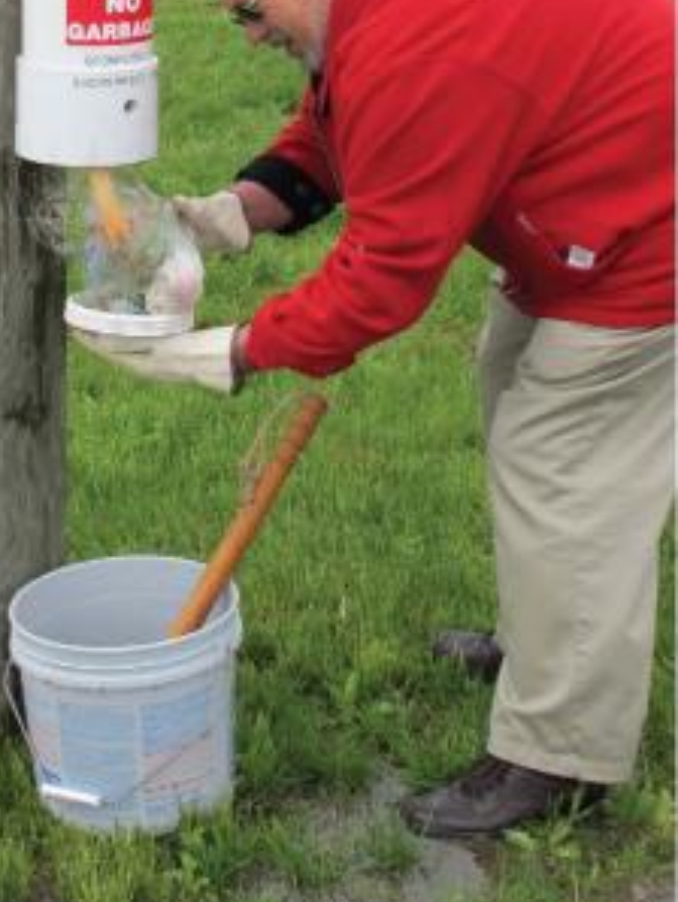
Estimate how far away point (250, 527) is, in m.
3.303
